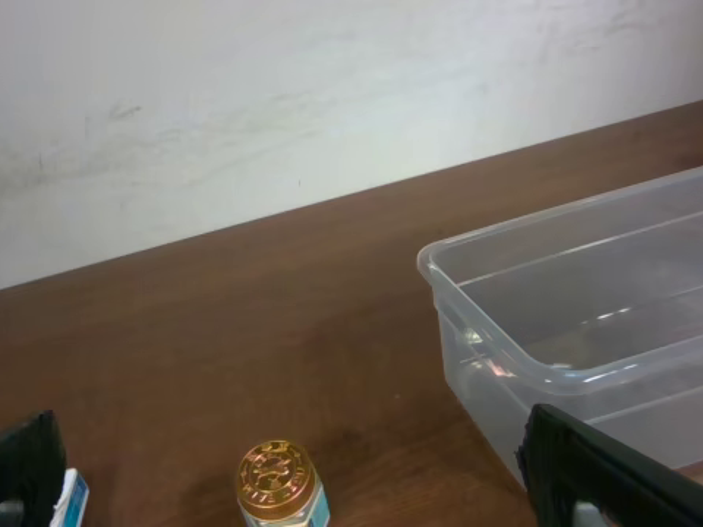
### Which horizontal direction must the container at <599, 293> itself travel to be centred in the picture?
left

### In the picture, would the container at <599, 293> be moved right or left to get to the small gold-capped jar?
left

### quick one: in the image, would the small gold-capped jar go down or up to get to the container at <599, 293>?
up

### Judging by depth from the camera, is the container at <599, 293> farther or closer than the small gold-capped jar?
farther

